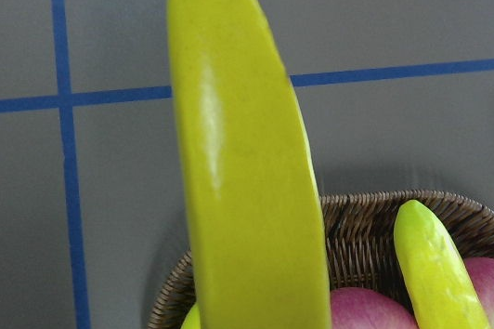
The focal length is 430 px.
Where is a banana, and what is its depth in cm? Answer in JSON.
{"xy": [448, 311], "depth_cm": 25.4}
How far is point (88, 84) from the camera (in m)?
0.34
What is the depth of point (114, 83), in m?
0.34
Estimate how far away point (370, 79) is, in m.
0.37
